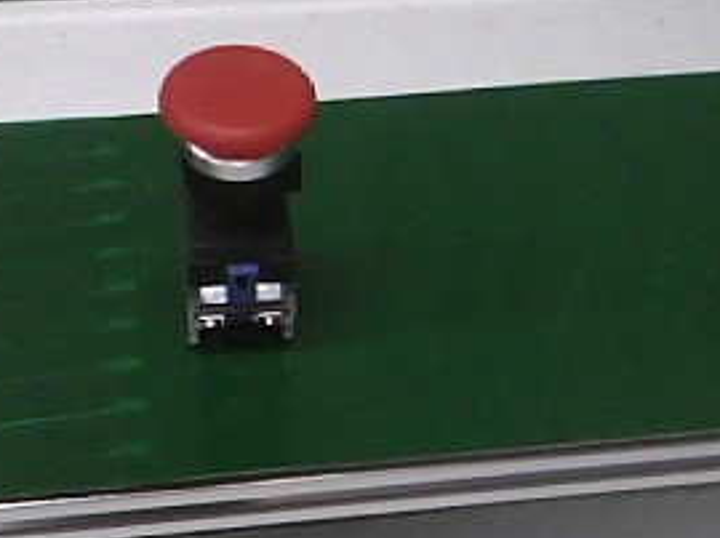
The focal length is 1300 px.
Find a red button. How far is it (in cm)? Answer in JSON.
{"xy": [238, 102], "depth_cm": 30.7}
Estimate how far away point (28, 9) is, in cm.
56.7
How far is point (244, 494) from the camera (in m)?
0.334
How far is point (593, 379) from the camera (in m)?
0.354
